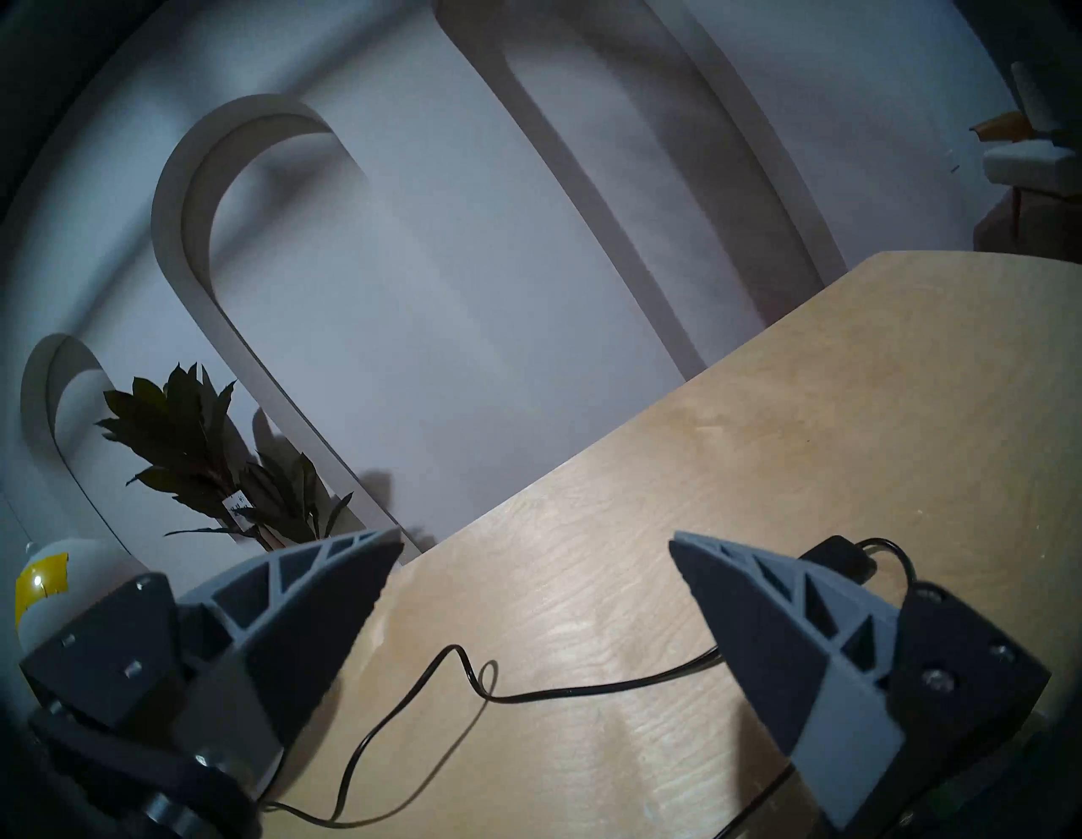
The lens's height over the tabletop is 8 inches.
